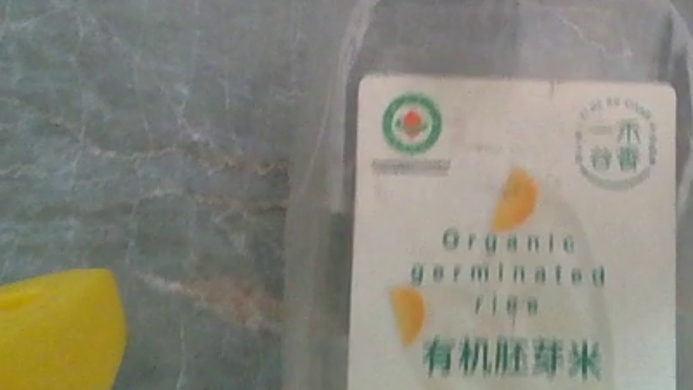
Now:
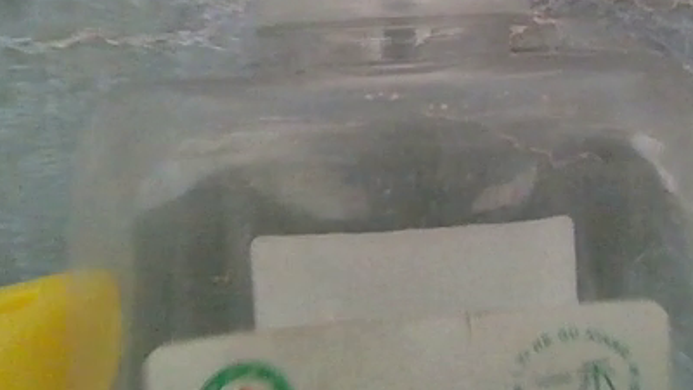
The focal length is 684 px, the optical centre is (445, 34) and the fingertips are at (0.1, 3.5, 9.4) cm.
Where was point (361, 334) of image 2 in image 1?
[486, 86]
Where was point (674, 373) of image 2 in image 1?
[678, 133]
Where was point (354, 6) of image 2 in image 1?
out of view
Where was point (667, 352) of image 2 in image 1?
[675, 119]
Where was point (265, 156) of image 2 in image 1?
out of view
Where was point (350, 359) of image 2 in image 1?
[478, 101]
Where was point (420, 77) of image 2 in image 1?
out of view
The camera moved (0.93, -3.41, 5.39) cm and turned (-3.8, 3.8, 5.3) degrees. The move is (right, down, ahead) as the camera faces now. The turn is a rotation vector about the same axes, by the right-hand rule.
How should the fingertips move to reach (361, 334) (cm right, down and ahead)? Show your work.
In image 1: (486, 86)
Lens distortion: small
Corrected for the turn = (486, 86) rotated by (3.8, -3.8, -5.3) degrees = (443, 39)
Parallax in y = 39 - 334 = -295 px
Pixels from centre = 39 - 34 = 5 px
Depth = (focal length * move down - pixels from centre * move ahead) / parallax = (684 * (-3.41) - 5 * 5.39) / (-295) = (-2332.44 - 26.95) / (-295) = -2359.39 / (-295) = 8.0 cm
Right of the camera = (x - centre x) * depth / focal length = (361 - 445) * 8.0 / 684 = -1.0 cm
Down from the camera = (y - centre y) * depth / focal length = (334 - 34) * 8.0 / 684 = 3.5 cm
From the fingertips = (right, down, depth) - fingertips = (-1.0, 3.5, 8.0) - (0.1, 3.5, 9.4) = (-1.1, 0.0, -1.4) cm
Between the fingers? yes
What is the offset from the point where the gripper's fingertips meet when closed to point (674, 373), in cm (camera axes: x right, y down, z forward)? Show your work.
In image 1: (678, 133)
Lens distortion: small
Corrected for the turn = (678, 133) rotated by (3.8, -3.8, -5.3) degrees = (633, 66)
Parallax in y = 66 - 373 = -307 px
Pixels from centre = 66 - 34 = 32 px
Depth = (focal length * move down - pixels from centre * move ahead) / parallax = (684 * (-3.41) - 32 * 5.39) / (-307) = (-2332.44 - 172.48) / (-307) = -2504.92 / (-307) = 8.2 cm
Right of the camera = (x - centre x) * depth / focal length = (674 - 445) * 8.2 / 684 = 2.7 cm
Down from the camera = (y - centre y) * depth / focal length = (373 - 34) * 8.2 / 684 = 4.1 cm
From the fingertips = (right, down, depth) - fingertips = (2.7, 4.1, 8.2) - (0.1, 3.5, 9.4) = (2.6, 0.6, -1.2) cm
Between the fingers? maybe
